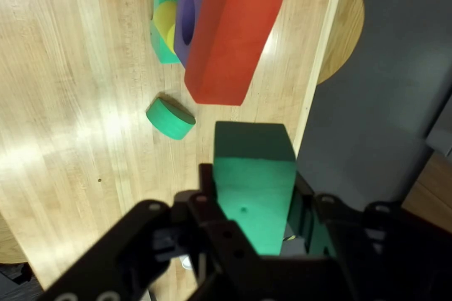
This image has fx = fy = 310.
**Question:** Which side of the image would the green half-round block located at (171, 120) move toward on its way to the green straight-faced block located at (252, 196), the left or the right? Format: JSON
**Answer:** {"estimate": "right"}

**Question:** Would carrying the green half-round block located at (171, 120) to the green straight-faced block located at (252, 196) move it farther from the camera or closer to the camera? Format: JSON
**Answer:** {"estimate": "closer"}

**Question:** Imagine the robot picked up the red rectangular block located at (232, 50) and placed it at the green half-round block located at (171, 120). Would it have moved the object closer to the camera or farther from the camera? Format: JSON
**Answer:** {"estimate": "farther"}

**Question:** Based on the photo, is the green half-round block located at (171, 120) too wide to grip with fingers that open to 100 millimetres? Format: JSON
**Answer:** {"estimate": false}

